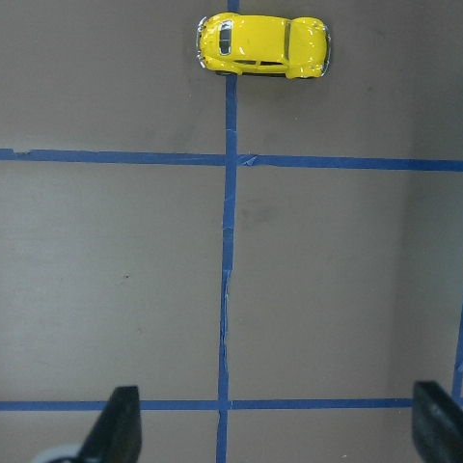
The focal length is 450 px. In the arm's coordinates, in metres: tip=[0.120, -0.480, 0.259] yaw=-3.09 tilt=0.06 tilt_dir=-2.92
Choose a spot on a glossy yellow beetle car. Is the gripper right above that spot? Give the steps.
Glossy yellow beetle car: pixel (236, 43)
Spot straight below the gripper: (236, 265)
Error right in the image ≈ 0.003 m
Error up in the image ≈ 0.187 m
Image right, in the arm's axes = (cos(yaw), sin(yaw)) = (cos(-3.09), sin(-3.09)) = (-0.999, -0.052)
Image up, in the arm's axes = (-sin(yaw), cos(yaw)) = (0.052, -0.999)
Move = error right × image right + error up × image up = 0.003 × (-0.999, -0.052) + 0.187 × (0.052, -0.999) = (0.007, -0.187) m
Target = tip + move = (0.120, -0.480) + (0.007, -0.187) = (0.127, -0.667) m
Length of the move = √(0.007² + (-0.187)²) = 0.187 m
Lined up (within 0.02 m)? 0.187 ≥ 0.02, so no
